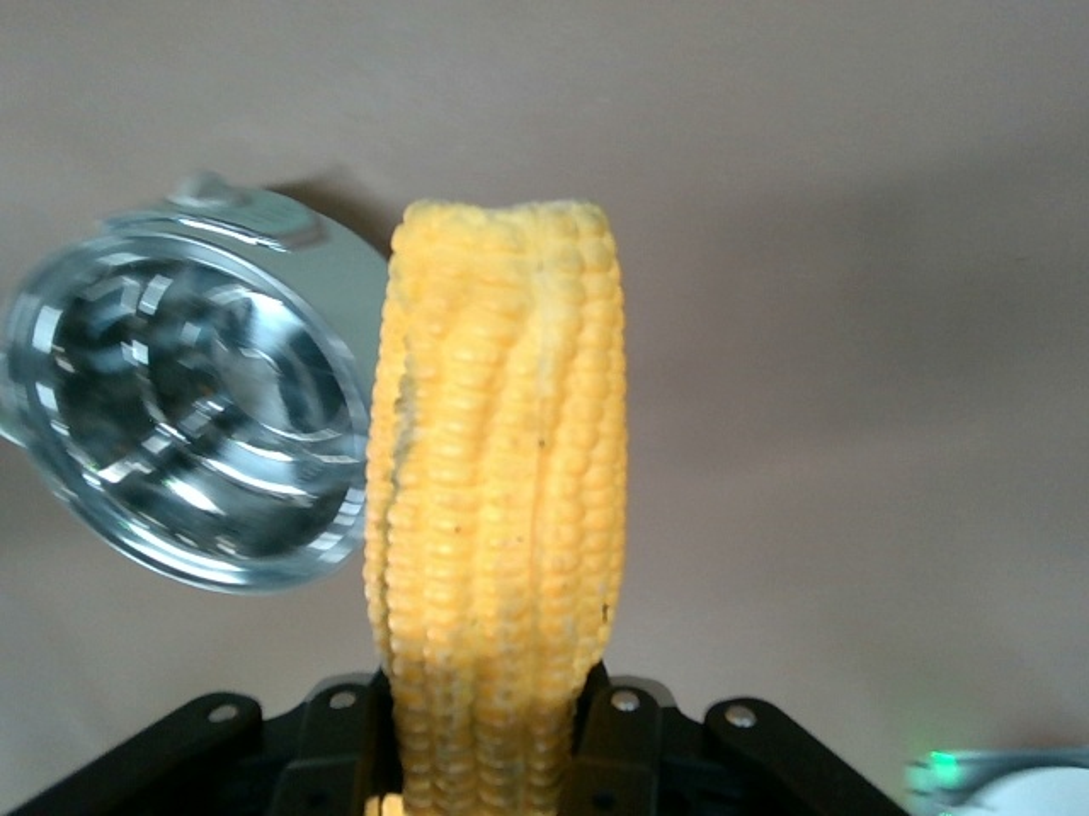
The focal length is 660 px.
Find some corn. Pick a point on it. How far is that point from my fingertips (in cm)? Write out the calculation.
Where the fingertips would meet: at (505, 650), depth ≈ 16.4 cm
Corn: at (497, 451), depth ≈ 10.9 cm
Ahead = object depth - fingertip depth = 10.9 - 16.4 = -5.5 cm
Right of the fingertips ≈ 0.2 cm
Down from the fingertips ≈ -5.3 cm
Straight-line distance = √(ahead² + right² + down²) = √((-5.5)² + 0.2² + (-5.3)²) = 7.6 cm
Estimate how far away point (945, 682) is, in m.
0.56
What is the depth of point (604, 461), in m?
0.12
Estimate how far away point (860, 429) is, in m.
0.47
